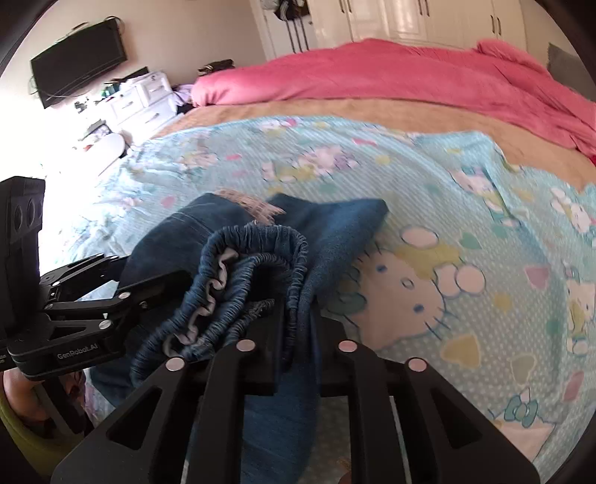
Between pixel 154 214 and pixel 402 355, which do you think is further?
pixel 154 214

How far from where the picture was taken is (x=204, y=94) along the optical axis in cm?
69.6

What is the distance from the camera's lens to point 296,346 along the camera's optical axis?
0.354ft

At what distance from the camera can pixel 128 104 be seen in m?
0.974

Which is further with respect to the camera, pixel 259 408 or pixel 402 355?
pixel 402 355

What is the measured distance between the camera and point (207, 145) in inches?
16.63

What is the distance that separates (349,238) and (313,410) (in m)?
0.101

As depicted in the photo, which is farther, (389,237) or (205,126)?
(205,126)

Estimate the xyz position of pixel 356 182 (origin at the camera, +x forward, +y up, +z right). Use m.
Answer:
(0.243, 0.070, 0.067)

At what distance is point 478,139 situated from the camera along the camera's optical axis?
0.215 m

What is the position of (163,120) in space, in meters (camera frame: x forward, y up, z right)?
(1.277, 0.906, -0.963)

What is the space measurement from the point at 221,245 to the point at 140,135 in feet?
5.334

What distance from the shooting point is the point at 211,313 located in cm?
10.3

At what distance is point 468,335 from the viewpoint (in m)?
0.115

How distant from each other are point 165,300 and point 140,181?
0.404 metres

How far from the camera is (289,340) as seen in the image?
108mm

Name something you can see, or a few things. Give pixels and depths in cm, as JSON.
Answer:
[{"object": "gathered elastic waistband", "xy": [257, 268], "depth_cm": 11.8}]

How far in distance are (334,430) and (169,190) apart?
0.381 meters
